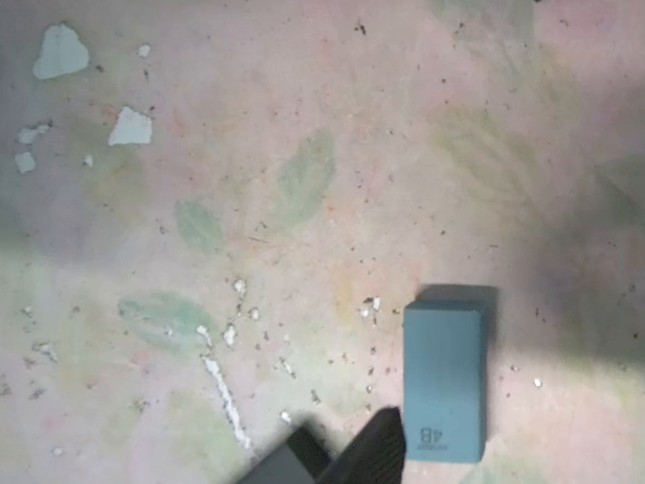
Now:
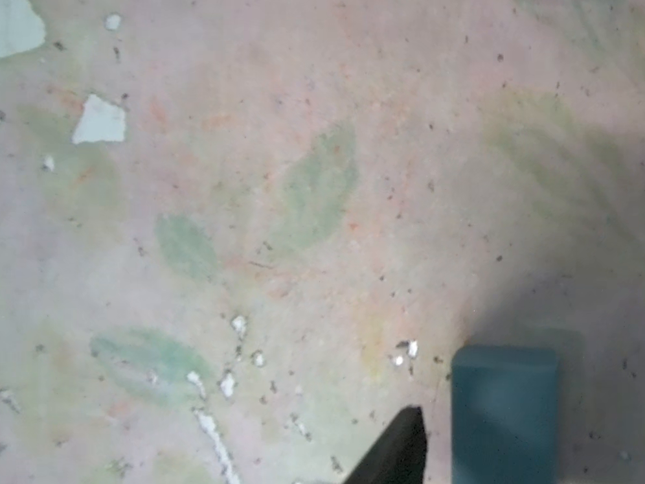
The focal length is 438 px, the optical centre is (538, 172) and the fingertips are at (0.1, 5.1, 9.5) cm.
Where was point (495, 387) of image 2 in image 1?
[438, 332]
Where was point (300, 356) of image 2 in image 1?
[287, 311]
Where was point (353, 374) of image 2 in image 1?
[329, 324]
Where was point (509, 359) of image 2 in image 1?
[449, 308]
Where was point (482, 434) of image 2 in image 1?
[427, 368]
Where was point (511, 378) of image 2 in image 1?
[450, 324]
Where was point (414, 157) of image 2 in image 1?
[378, 155]
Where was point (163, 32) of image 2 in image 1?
[184, 59]
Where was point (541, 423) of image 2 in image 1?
[474, 359]
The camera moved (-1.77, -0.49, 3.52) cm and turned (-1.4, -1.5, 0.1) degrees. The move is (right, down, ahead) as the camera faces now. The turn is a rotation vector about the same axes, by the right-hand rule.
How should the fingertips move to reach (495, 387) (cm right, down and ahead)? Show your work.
In image 1: (438, 332)
Lens distortion: small
Corrected for the turn = (438, 332) rotated by (1.4, 1.5, -0.1) degrees = (451, 319)
Shift in y = 319 - 387 = -68 px
Pixels from centre = 319 - 172 = 147 px
Depth = (focal length * move down - pixels from centre * move ahead) / shift = (438 * (-0.49) - 147 * 3.52) / (-68) = (-214.62 - 517.44) / (-68) = -732.06 / (-68) = 10.8 cm
Right of the camera ~ -1.1 cm
Down from the camera ~ 5.0 cm
Offset = (right, down, depth) - fingertips = (-1.1, 5.0, 10.8) - (0.1, 5.1, 9.5) = (-1.2, -0.1, 1.3) cm
Between the fingers? maybe
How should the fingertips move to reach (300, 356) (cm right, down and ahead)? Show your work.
In image 1: (287, 311)
Lens distortion: small
Corrected for the turn = (287, 311) rotated by (1.4, 1.5, -0.1) degrees = (304, 298)
Shift in y = 298 - 356 = -58 px
Pixels from centre = 298 - 172 = 126 px
Depth = (focal length * move down - pixels from centre * move ahead) / shift = (438 * (-0.49) - 126 * 3.52) / (-58) = (-214.62 - 443.52) / (-58) = -658.14 / (-58) = 11.3 cm
Right of the camera ~ -6.1 cm
Down from the camera ~ 4.5 cm
Offset = (right, down, depth) - fingertips = (-6.1, 4.5, 11.3) - (0.1, 5.1, 9.5) = (-6.2, -0.6, 1.8) cm
Between the fingers? no
